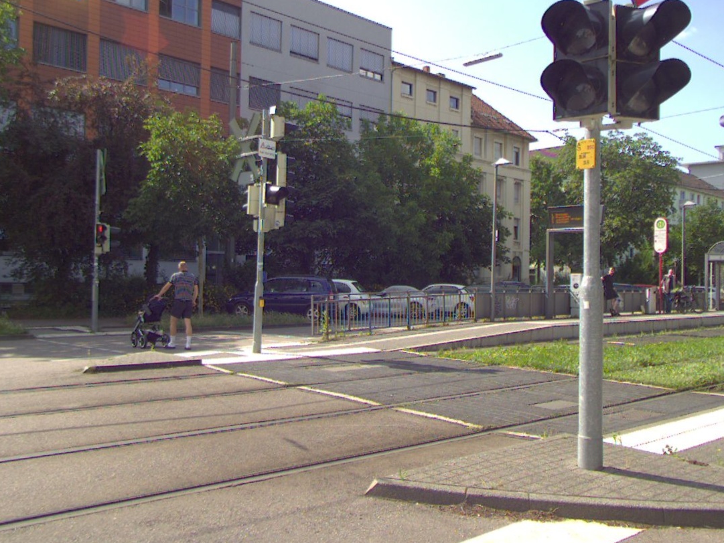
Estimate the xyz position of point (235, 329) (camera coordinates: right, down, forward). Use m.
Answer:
(-3.53, 1.53, 18.16)

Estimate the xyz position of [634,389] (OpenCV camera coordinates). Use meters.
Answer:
(3.59, 1.50, 8.94)

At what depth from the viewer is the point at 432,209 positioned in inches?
1360

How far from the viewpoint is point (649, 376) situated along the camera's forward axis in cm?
983

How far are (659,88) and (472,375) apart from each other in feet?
18.6

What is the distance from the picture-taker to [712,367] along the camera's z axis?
425 inches

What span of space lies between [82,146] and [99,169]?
14.8 feet

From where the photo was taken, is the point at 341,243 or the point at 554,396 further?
the point at 341,243

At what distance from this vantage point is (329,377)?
9193 mm

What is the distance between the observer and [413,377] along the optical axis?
30.7ft

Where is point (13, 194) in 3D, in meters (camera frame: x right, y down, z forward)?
(-11.93, -2.54, 21.94)

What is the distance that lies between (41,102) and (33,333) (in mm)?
12504

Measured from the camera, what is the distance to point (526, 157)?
257 ft

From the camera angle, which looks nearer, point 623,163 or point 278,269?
point 278,269

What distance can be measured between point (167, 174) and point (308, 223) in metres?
8.40

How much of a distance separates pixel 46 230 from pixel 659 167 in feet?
144

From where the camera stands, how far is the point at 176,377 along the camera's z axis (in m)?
8.80

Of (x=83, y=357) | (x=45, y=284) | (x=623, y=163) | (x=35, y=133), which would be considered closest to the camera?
(x=83, y=357)

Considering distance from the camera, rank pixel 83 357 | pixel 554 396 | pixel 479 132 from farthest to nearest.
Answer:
pixel 479 132 > pixel 83 357 > pixel 554 396

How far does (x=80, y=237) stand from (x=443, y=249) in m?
19.7

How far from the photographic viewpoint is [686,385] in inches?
361

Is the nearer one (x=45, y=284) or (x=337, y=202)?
(x=45, y=284)

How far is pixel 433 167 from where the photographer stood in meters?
33.9
